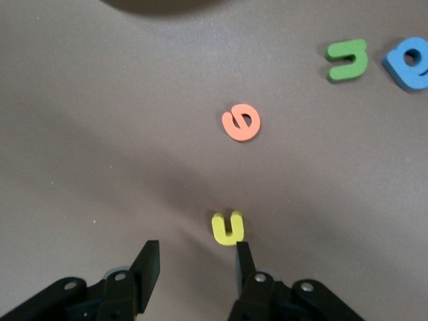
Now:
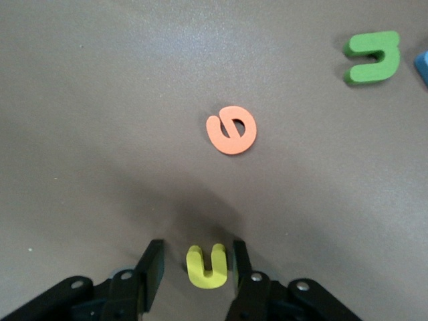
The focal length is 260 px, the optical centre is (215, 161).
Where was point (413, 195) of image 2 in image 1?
[388, 166]
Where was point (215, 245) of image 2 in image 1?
[233, 212]
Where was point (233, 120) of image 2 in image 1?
[242, 115]
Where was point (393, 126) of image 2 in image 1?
[368, 111]
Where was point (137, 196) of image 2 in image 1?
[172, 177]
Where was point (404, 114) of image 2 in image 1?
[376, 101]
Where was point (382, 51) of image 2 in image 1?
[354, 55]
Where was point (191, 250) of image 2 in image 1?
[215, 216]
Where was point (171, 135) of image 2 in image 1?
[195, 129]
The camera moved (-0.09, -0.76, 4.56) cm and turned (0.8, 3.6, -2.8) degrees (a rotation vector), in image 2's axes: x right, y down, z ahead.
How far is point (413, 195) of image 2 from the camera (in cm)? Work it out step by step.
Same point in image 1: (388, 166)
Lens distortion: small
Without the rotation = (388, 166) rotated by (-0.8, -3.6, 2.8) degrees = (365, 177)
Disparity in x = 365 − 413 = -48 px
Pixels from centre = 365 − 215 = 150 px
Depth = (focal length × move right − pixels from centre × move ahead) ÷ disparity = (260 × (-0.09) − 150 × 4.56) ÷ (-48) = (-23.4 − 684) ÷ (-48) = -707.4 ÷ (-48) = 14.7 cm
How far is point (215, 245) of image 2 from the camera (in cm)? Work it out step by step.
Same point in image 1: (233, 212)
Lens distortion: small
Without the rotation = (233, 212) rotated by (-0.8, -3.6, 2.8) degrees = (214, 216)
Disparity in y = 216 − 245 = -29 px
Pixels from centre = 216 − 161 = 55 px
Depth = (focal length × move down − pixels from centre × move ahead) ÷ disparity = (260 × (-0.76) − 55 × 4.56) ÷ (-29) = (-197.6 − 250.8) ÷ (-29) = -448.4 ÷ (-29) = 15.5 cm
